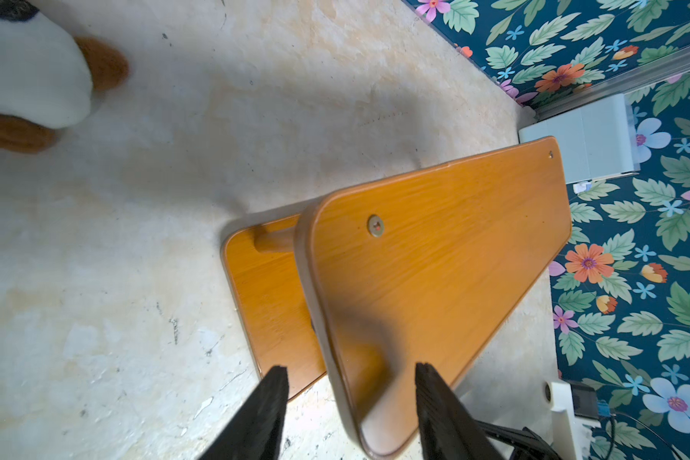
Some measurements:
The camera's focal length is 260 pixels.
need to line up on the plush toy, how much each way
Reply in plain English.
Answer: 6.1 in left and 3.9 in up, then it's aligned.
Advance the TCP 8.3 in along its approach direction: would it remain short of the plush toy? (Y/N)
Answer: N
